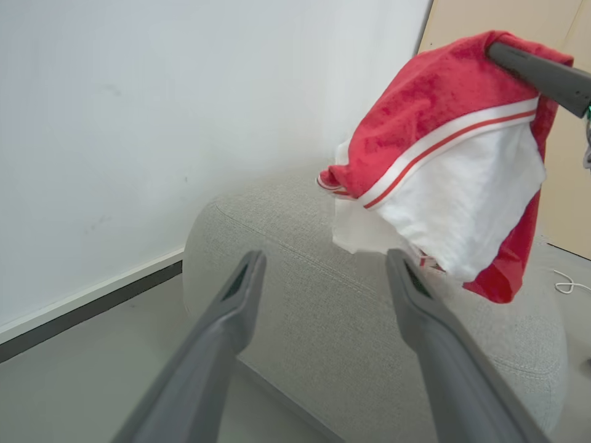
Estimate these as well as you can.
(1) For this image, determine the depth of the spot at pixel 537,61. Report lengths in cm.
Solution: 19.4 centimetres.
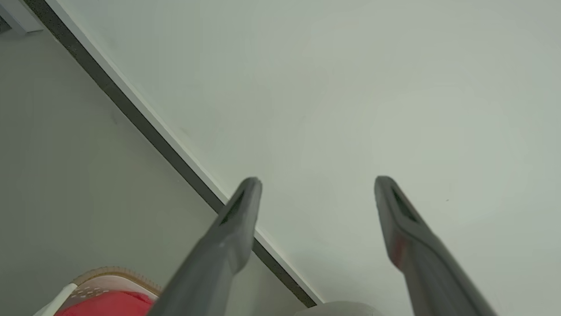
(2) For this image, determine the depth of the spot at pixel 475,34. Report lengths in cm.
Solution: 53.8 centimetres.
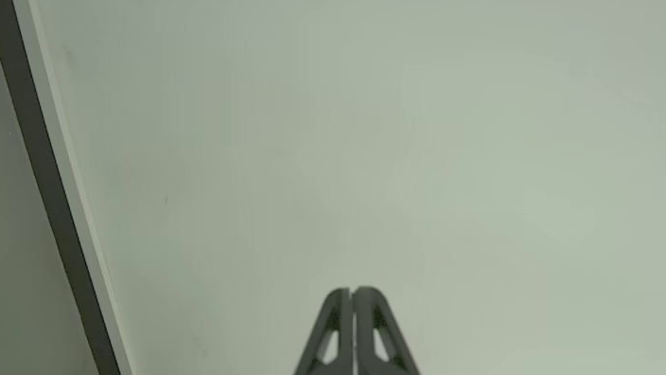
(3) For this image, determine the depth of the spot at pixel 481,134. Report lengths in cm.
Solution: 65.3 centimetres.
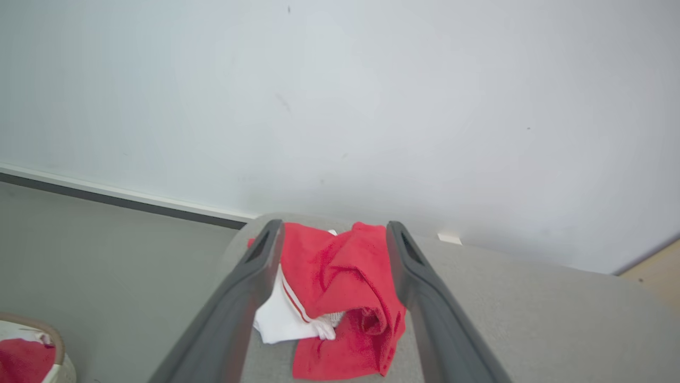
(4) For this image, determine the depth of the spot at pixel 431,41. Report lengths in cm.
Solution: 44.4 centimetres.
